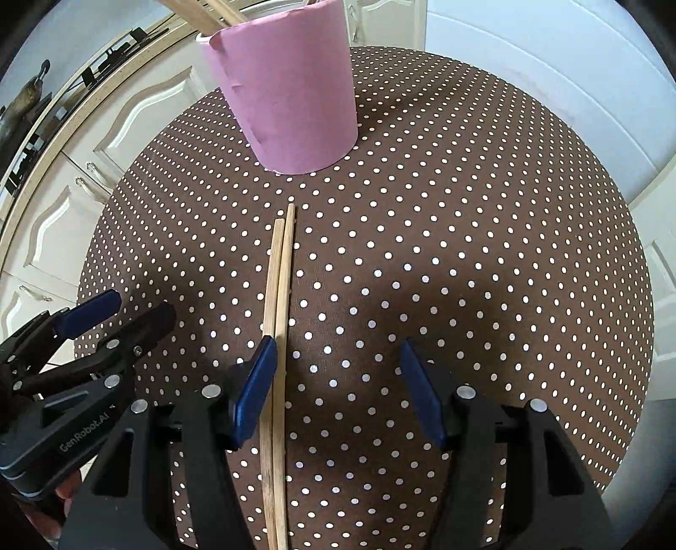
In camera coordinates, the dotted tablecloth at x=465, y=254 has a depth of 0.131 m.
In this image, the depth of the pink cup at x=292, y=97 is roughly 0.106 m.
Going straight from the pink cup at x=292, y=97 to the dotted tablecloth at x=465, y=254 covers 0.122 m.
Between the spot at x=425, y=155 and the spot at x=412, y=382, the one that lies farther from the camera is the spot at x=425, y=155.
